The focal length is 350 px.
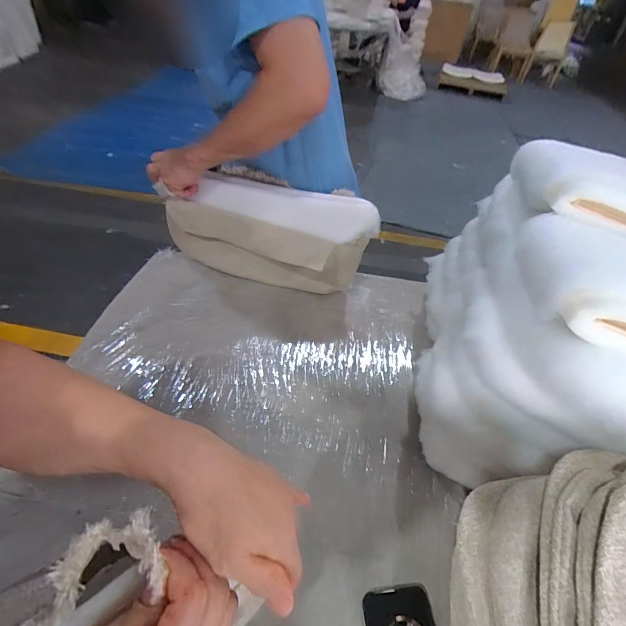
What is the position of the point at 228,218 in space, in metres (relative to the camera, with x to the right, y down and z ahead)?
(-0.175, -0.194, 0.732)

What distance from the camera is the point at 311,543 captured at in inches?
18.67

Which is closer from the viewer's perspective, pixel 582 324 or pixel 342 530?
pixel 582 324

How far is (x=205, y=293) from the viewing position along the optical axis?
791 millimetres

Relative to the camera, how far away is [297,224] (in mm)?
721

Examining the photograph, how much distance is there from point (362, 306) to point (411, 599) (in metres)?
0.526

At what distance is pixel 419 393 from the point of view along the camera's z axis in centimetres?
59.9

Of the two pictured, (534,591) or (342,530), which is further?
(342,530)

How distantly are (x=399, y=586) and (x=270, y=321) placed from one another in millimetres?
498

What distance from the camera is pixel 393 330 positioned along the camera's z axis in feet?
2.502

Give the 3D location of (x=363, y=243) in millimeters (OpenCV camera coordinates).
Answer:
(104, -141, 724)

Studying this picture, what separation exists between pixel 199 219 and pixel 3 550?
598mm

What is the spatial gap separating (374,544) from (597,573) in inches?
10.93

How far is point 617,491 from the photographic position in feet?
1.003

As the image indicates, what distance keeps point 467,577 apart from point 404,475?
0.822 feet

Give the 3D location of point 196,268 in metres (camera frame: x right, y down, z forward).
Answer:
(-0.281, -0.107, 0.851)

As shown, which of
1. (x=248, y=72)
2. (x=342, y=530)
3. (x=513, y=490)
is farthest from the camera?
(x=248, y=72)

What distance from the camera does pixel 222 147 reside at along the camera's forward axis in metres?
0.603

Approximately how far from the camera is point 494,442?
455 millimetres

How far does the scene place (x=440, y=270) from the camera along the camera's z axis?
0.696 m

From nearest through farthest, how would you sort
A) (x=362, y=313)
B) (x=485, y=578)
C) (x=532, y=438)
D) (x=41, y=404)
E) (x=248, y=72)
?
(x=41, y=404) → (x=485, y=578) → (x=532, y=438) → (x=248, y=72) → (x=362, y=313)

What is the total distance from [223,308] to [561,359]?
24.27 inches

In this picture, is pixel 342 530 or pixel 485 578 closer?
pixel 485 578
